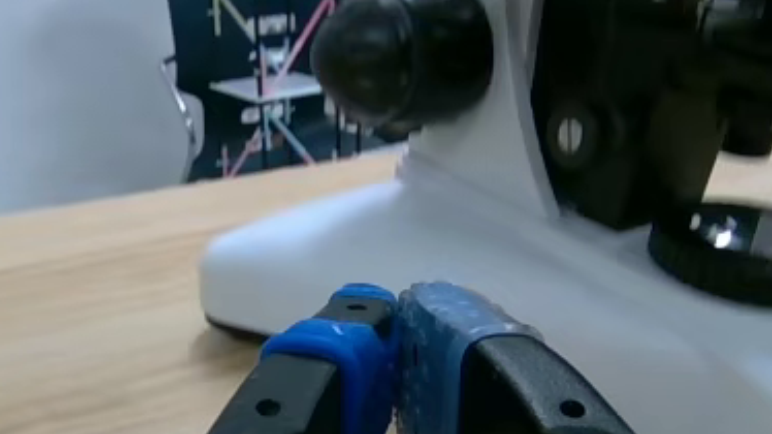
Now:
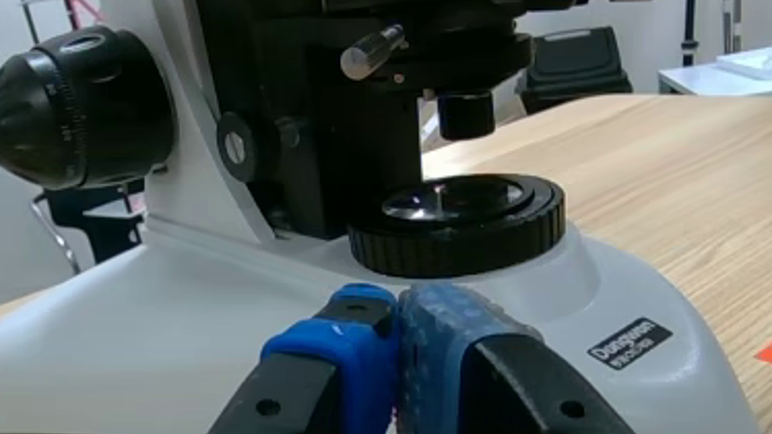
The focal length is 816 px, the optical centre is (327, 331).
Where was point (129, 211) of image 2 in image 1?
[259, 94]
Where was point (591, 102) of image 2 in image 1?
hidden
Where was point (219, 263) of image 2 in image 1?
[495, 226]
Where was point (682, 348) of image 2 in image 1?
out of view
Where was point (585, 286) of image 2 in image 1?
out of view
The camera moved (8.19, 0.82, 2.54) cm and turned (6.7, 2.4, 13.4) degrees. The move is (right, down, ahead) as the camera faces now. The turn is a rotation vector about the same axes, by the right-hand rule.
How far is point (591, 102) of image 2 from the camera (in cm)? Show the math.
In image 1: hidden, so can't triangulate
Depth ≈ 76.4 cm
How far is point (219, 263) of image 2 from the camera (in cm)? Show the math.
In image 1: (495, 226)
Lens distortion: small
Without the rotation = (495, 226) rotated by (-6.7, -2.4, -13.4) degrees = (441, 290)
Shift in x = 441 - 219 = 222 px
Pixels from centre = 441 - 327 = 114 px
Depth = (focal length × move right - pixels from centre × move ahead) / shift = (816 × 8.19 - 114 × 2.54) / 222 = (6683.04 - 289.56) / 222 = 6393.48 / 222 = 28.8 cm
